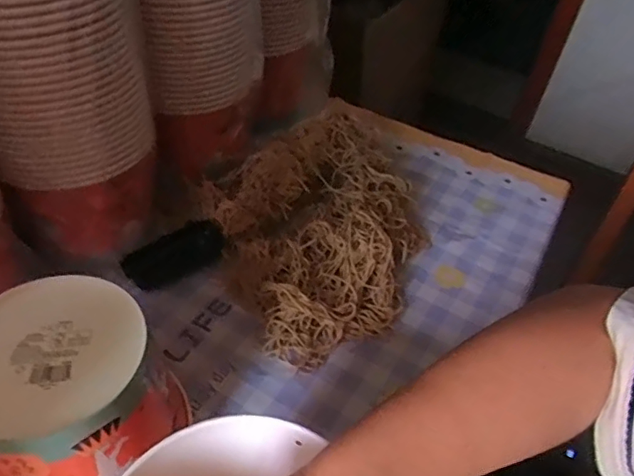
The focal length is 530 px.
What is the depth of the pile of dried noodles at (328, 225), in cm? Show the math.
Endpoints: (261, 147), (380, 334)
Real size ~ 26.2 cm
Size in pixels = sqrt((380 - 261)**2 + (334 - 147)**2) = 222 px
Distance = focal length * real size / size in pixels = 530 * 26.2 / 222 = 62.5 cm
